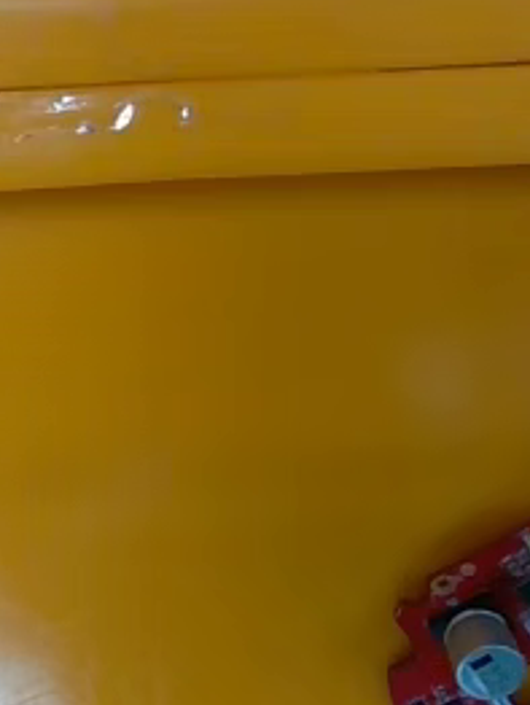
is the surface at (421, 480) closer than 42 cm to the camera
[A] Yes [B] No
A
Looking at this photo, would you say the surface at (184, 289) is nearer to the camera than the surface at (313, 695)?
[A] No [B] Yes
B
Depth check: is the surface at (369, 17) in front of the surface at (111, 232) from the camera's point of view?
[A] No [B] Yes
B
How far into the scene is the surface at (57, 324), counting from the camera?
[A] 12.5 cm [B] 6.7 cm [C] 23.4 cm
C
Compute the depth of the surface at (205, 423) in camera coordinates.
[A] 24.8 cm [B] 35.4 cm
A
